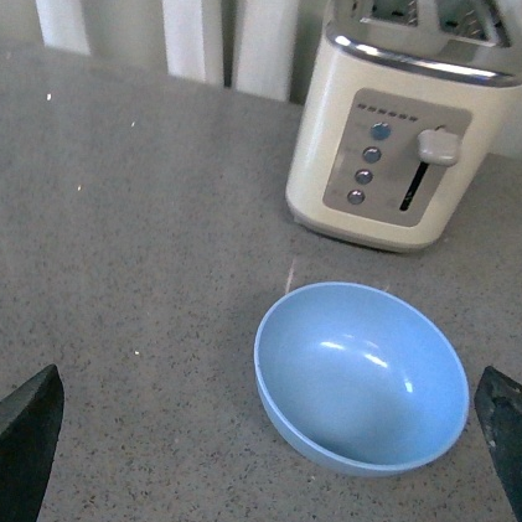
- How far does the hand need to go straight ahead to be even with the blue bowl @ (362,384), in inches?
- About 7.5 inches, forward only.
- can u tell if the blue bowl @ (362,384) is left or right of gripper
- That's right.
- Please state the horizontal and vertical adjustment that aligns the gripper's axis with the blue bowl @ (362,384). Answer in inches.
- The gripper should go 3.7 inches right and 6.7 inches down.
